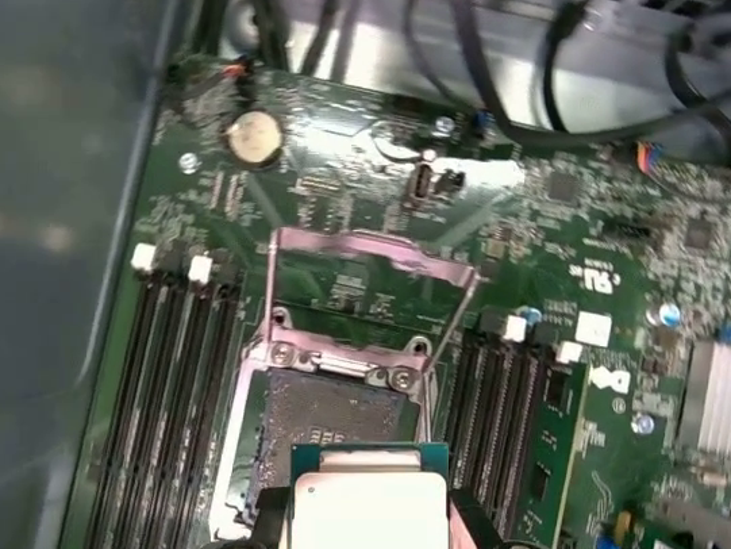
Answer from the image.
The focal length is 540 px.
**the depth at point (45, 256)?**
14.9 centimetres.

**Which one is more in the foreground, point (434, 446) or point (146, 187)?**
Point (434, 446).

**Along the viewing direction, how far away is point (596, 437)?**
21.3 centimetres.

**Please verify whether the lens is less than 50 centimetres from point (681, 446). Answer yes or no.**
Yes.

**Along the viewing direction, how far away is point (337, 354)?**
19.8 centimetres.

**how far away is point (177, 419) from the camera in this shot**
19.7 centimetres.

**How far is it from point (177, 419) over to point (596, 437)?**
16.3 centimetres.

